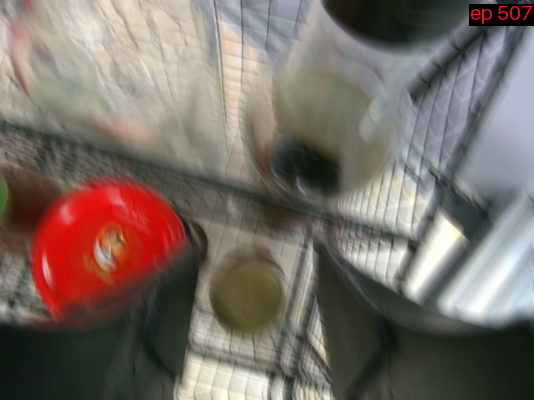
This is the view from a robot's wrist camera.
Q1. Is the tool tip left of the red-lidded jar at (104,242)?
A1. no

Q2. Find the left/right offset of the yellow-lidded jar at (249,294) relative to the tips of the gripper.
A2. 0.3 cm to the left

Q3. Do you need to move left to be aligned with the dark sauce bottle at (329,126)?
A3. no

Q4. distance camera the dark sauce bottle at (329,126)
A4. about 9.9 cm

